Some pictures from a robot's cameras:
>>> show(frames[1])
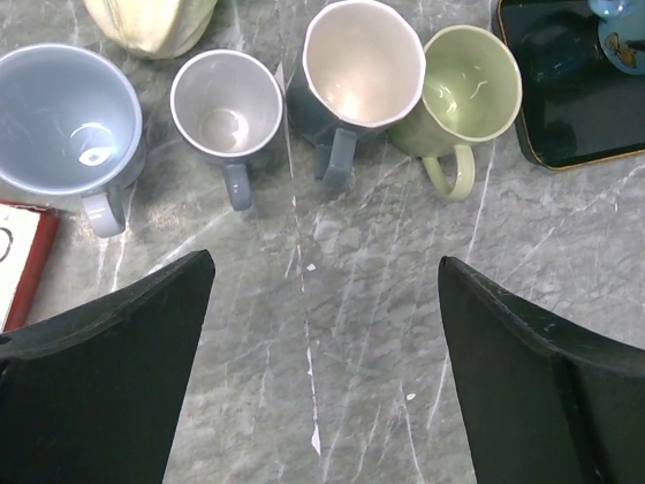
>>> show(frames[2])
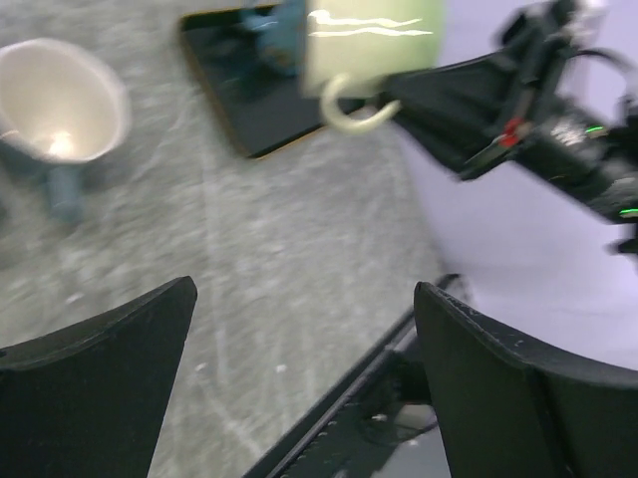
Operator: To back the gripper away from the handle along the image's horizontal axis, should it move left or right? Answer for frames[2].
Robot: right
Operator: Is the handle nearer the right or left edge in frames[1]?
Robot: right
